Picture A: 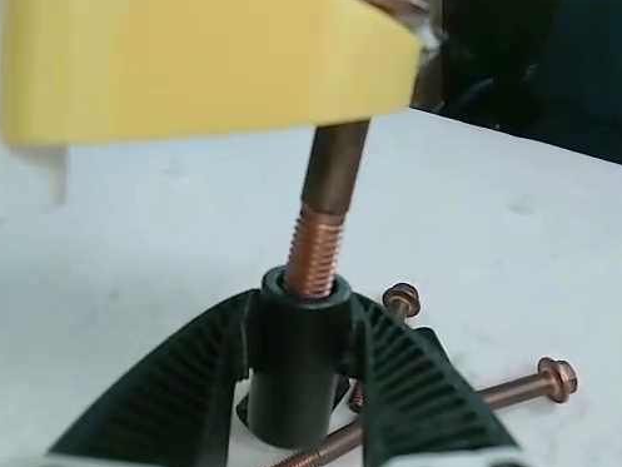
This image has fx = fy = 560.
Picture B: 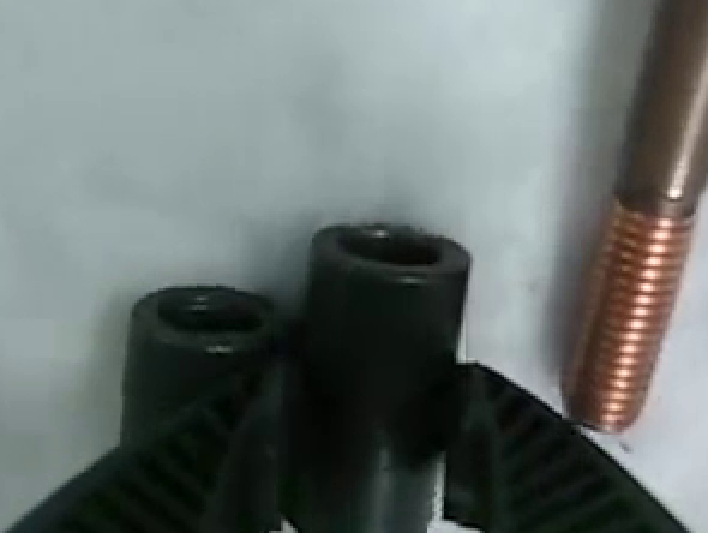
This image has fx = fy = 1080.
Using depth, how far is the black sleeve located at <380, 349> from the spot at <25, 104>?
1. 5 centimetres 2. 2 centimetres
1.

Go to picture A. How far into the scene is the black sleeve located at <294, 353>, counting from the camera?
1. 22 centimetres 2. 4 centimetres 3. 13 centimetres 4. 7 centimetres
3.

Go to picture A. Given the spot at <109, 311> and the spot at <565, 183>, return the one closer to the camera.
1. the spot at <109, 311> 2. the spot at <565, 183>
1.

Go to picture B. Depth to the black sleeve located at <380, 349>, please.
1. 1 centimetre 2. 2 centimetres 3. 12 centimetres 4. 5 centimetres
3.

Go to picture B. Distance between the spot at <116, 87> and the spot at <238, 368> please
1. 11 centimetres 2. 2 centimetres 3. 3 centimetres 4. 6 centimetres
3.

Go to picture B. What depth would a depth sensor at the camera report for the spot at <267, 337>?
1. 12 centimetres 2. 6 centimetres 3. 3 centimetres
1.

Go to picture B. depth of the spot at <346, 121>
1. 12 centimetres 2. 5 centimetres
1.

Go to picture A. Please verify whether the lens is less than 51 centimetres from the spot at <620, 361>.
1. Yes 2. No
1.

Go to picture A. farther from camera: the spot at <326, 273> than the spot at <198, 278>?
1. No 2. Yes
1.

